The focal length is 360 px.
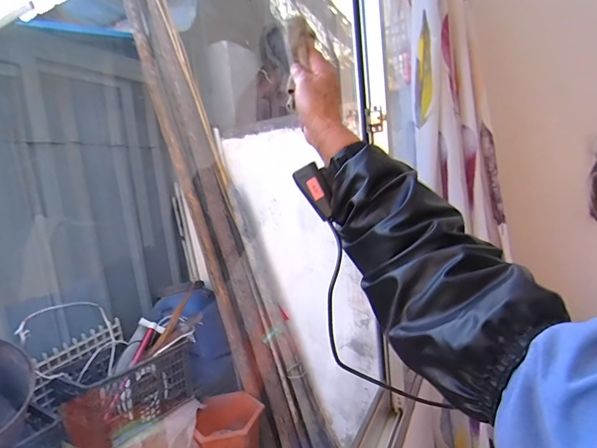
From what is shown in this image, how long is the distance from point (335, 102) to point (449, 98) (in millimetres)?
660

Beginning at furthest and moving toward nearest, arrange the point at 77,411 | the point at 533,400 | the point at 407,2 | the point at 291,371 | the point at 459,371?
the point at 291,371, the point at 77,411, the point at 407,2, the point at 459,371, the point at 533,400

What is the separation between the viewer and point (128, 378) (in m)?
1.50

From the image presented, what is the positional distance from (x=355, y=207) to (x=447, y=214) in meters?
0.09

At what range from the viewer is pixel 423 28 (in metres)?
0.93

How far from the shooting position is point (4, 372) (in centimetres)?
131.2

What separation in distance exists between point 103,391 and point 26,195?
0.88 meters

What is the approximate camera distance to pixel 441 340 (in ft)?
0.94

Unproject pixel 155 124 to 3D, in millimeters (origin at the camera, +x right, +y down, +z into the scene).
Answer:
(-838, -581, 2088)

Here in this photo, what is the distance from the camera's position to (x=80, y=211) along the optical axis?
1.69 meters

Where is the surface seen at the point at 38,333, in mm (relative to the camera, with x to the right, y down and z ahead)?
(-1127, 476, 1547)

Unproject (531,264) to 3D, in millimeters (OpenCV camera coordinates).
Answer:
(969, 168, 1487)

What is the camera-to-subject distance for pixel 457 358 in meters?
0.28

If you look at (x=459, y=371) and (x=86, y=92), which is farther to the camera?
(x=86, y=92)

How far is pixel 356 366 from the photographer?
1.84 m

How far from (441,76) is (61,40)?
1.61m

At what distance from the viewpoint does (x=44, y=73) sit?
1.52 metres

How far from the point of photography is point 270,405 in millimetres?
1885

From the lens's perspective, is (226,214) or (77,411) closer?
(77,411)

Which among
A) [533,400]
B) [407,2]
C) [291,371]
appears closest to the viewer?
[533,400]

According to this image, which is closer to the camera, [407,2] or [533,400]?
[533,400]

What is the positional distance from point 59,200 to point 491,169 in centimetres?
171.0

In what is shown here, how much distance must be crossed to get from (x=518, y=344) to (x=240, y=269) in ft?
5.74
